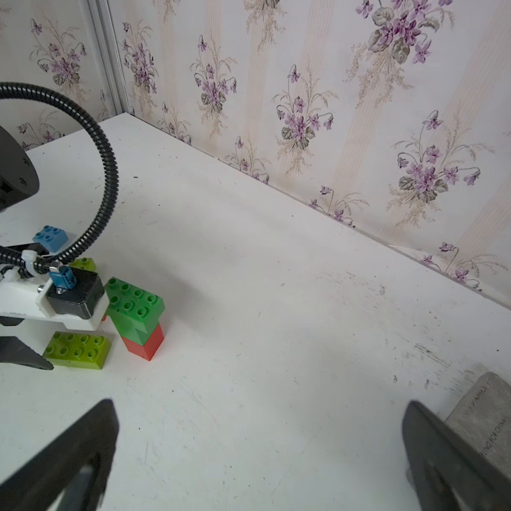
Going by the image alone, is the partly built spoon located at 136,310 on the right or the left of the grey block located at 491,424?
left
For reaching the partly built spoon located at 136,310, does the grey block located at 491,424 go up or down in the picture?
up
